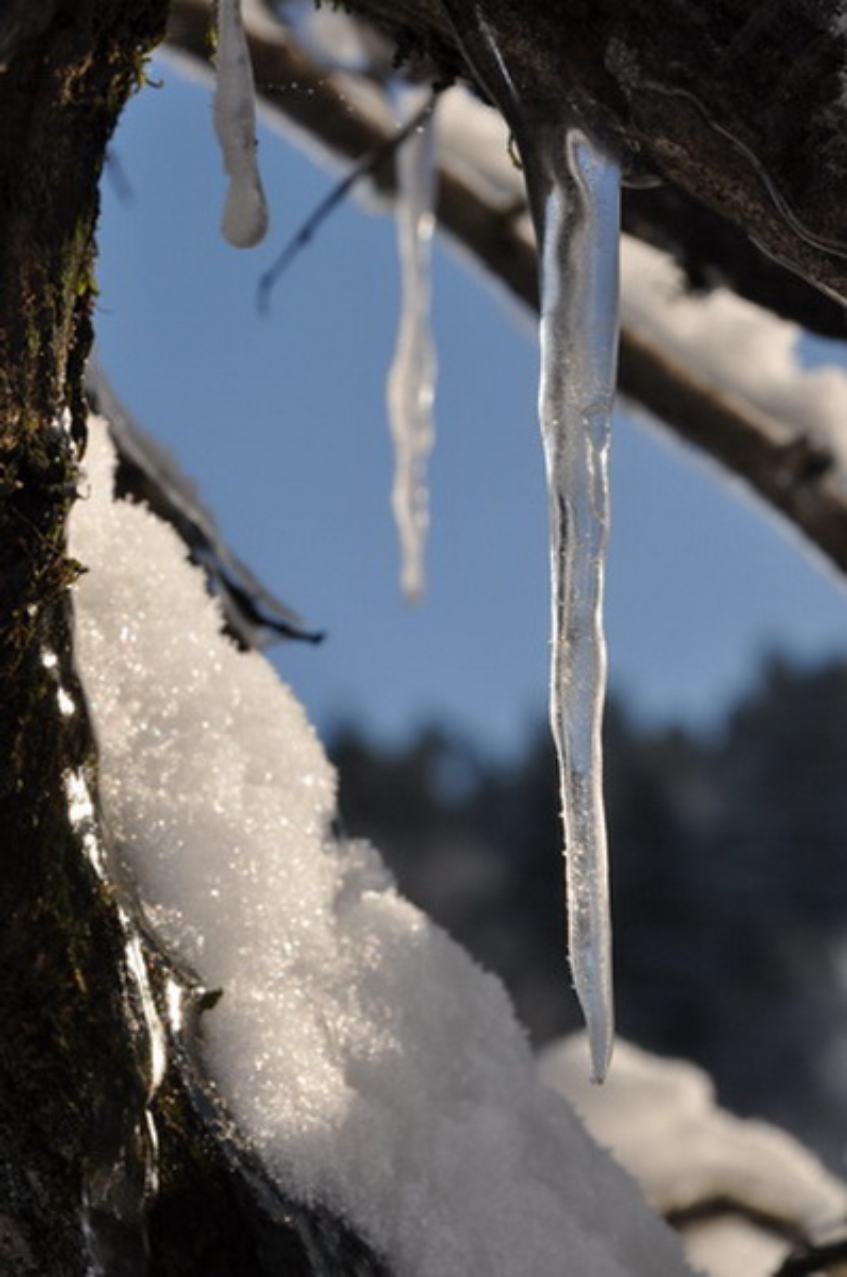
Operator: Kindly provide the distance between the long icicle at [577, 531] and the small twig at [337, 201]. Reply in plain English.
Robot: About 27.3 cm.
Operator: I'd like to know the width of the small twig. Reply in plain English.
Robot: The small twig: about 0.4 cm.
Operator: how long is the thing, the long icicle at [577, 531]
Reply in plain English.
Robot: Approximately 18.3 cm.
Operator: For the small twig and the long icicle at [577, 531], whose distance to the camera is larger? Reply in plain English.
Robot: The small twig is the more distant one.
